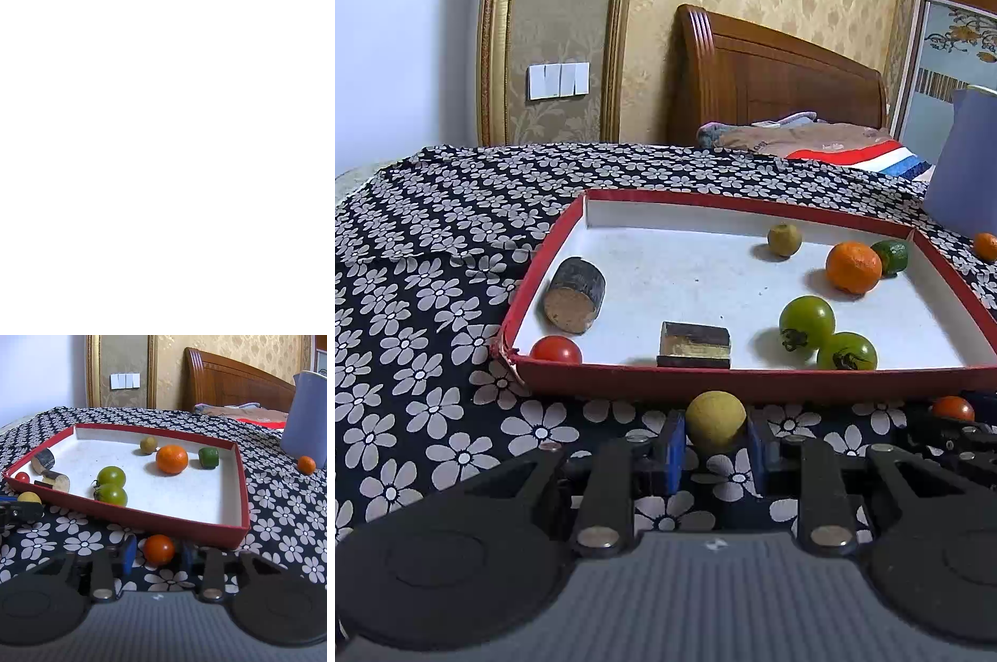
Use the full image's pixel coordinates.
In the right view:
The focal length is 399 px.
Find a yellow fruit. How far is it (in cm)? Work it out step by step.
Pixel: (715, 422)
Edges: (693, 445), (731, 394)
Size in the image = √((731 - 693)² + (445 - 394)²) = 64 px
Real size ≈ 2.5 cm
Depth = focal length · real size / size in the image = 399 · 2.5 / 64 = 15.6 cm
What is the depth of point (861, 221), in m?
0.350
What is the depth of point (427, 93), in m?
0.633
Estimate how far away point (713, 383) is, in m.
0.186
